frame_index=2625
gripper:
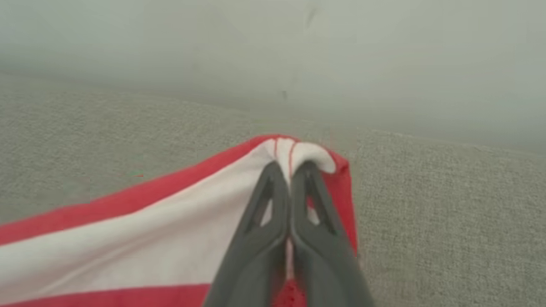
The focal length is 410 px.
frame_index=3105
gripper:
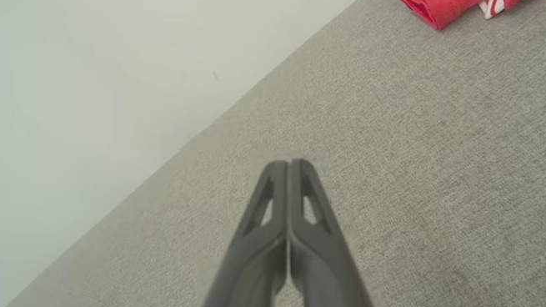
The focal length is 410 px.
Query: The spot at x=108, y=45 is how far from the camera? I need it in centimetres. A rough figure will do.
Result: about 62 centimeters
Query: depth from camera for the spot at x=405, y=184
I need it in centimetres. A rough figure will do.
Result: about 22 centimeters
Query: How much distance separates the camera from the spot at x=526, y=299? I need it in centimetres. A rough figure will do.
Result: about 15 centimeters
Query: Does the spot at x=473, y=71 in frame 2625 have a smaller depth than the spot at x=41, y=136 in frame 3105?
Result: yes
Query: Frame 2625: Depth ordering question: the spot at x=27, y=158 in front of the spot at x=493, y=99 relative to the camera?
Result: yes
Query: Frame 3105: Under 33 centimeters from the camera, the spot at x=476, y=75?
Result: yes
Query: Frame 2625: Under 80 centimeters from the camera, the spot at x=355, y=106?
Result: yes
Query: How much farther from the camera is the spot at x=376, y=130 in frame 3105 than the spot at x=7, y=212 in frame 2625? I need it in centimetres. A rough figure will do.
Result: 7 centimeters
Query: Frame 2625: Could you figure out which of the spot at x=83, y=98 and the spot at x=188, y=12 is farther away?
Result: the spot at x=188, y=12
